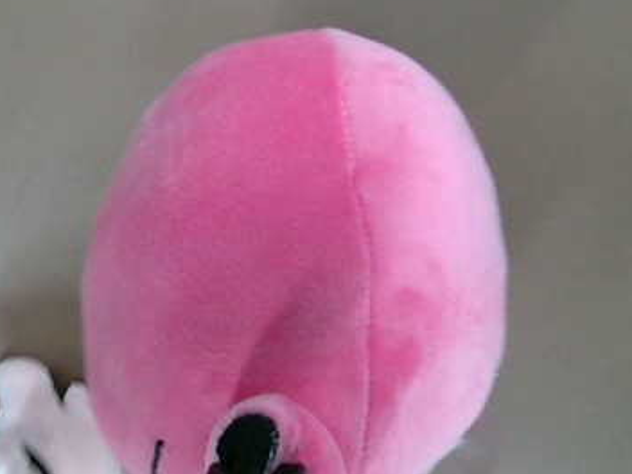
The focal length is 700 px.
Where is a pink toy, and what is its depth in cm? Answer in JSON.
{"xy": [295, 263], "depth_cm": 17.8}
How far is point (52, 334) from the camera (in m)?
0.505
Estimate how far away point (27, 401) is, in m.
0.479
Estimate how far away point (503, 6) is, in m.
0.434
